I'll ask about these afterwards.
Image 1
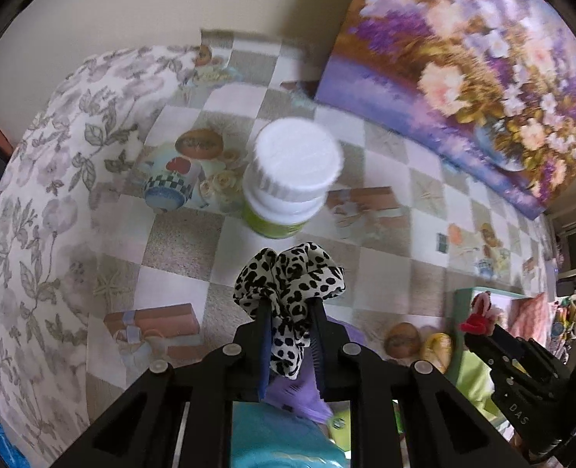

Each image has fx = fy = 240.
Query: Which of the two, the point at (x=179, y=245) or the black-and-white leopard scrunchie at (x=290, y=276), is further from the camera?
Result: point at (x=179, y=245)
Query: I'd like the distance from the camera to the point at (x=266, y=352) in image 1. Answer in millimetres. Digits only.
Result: 77
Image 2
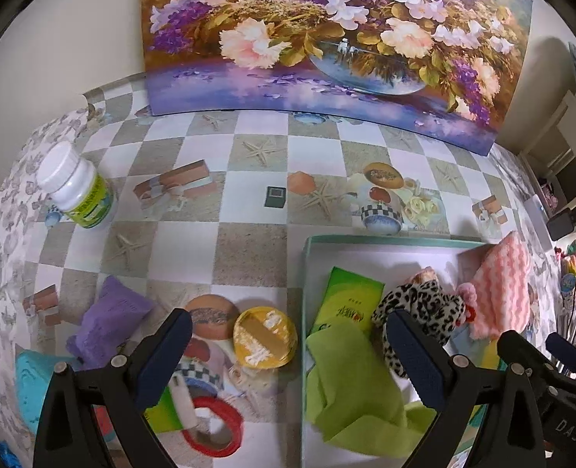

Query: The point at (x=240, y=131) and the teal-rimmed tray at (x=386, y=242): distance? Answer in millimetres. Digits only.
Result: 215
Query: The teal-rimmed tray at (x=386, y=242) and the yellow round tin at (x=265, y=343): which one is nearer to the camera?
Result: yellow round tin
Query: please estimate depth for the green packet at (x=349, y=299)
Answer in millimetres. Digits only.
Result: 174
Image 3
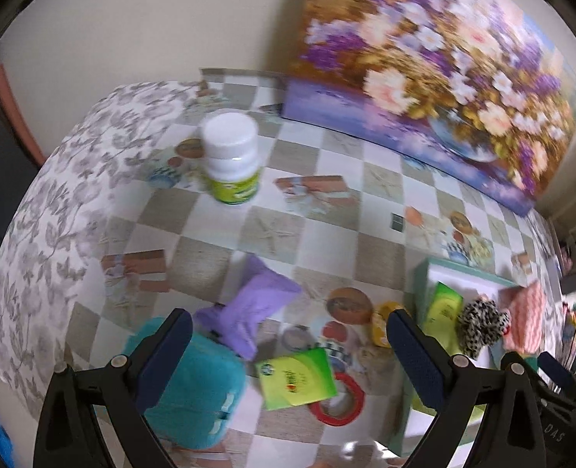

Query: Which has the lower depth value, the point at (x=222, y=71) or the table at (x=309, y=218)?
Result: table at (x=309, y=218)
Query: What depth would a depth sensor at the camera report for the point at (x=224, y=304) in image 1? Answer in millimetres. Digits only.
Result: 189
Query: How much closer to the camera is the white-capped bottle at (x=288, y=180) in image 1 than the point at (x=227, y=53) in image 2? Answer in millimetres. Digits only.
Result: 111
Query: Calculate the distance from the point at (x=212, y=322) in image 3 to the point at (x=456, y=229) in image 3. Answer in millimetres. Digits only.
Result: 352
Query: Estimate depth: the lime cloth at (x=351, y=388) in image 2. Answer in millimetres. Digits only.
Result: 154
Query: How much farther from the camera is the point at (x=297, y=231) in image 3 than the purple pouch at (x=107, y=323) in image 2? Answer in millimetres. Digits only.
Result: 122
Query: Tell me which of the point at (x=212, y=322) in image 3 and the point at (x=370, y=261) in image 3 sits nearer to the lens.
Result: point at (x=212, y=322) in image 3
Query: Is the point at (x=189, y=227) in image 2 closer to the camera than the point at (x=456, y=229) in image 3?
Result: yes
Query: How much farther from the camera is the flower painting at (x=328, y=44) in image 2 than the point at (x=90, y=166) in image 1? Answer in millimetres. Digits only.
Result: 30
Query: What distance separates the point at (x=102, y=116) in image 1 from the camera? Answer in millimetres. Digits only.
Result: 212
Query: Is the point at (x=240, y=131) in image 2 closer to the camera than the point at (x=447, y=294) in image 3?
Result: no
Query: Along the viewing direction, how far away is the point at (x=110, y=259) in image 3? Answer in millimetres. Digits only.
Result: 225
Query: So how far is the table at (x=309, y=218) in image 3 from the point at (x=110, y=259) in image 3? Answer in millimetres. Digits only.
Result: 246
